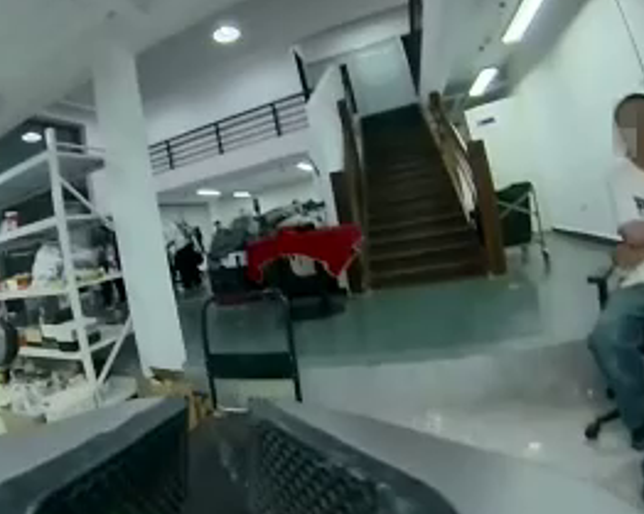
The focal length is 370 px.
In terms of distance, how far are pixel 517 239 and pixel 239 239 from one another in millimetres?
3114

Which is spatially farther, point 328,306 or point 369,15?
point 369,15

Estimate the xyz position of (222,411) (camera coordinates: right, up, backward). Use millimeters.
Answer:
(-510, -858, -1928)

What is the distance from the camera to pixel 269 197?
9.193 m

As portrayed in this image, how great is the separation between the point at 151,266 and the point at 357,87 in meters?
7.885

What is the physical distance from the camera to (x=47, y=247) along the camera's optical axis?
2000 mm

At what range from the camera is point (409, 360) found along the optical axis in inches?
82.88

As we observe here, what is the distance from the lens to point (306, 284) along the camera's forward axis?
4.172 metres

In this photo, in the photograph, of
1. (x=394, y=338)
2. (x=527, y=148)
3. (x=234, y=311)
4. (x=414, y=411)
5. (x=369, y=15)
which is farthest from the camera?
(x=369, y=15)

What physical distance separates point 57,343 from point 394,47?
9.412 metres

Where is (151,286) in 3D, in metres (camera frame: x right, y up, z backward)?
(-1.107, -0.213, -2.269)

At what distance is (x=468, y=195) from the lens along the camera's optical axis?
4.637 meters

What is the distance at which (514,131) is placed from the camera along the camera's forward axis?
5240mm

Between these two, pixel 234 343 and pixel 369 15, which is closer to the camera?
pixel 234 343

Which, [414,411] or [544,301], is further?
[544,301]

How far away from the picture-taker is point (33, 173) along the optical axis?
1902mm

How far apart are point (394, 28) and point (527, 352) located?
863.9 centimetres

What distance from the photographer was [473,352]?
203.0 cm

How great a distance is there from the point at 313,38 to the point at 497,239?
272.60 inches

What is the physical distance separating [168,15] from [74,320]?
6.729 feet

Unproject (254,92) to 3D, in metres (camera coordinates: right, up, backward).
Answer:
(-1.428, 3.782, -7.948)

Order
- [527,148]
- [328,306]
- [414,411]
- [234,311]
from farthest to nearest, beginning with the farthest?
[527,148], [234,311], [328,306], [414,411]

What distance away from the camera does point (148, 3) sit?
6.400 feet
